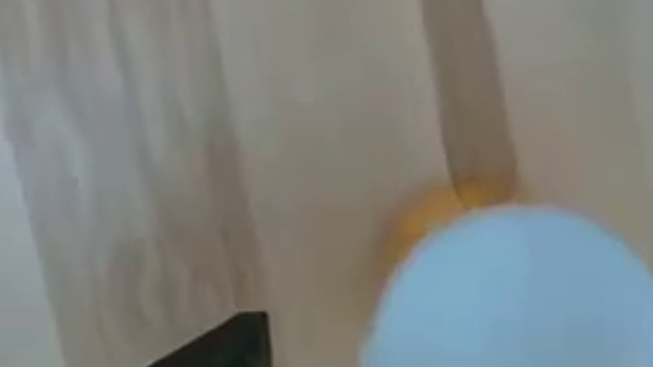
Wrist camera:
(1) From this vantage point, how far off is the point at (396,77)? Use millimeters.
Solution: 176 millimeters
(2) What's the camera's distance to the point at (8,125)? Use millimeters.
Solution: 179 millimeters
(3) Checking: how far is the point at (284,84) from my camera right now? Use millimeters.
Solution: 177 millimeters
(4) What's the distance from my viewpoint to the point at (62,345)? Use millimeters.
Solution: 185 millimeters
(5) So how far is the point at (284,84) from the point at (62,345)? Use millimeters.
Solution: 75 millimeters
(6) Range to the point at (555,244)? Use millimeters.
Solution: 111 millimeters
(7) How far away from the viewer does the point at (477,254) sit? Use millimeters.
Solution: 111 millimeters
